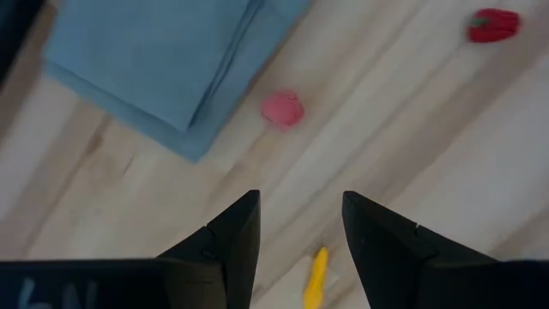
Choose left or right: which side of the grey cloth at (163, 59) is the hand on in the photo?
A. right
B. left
A

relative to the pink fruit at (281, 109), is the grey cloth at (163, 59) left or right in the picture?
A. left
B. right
A

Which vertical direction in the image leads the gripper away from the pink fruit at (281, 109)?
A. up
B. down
B

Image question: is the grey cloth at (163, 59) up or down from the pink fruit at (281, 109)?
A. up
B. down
A

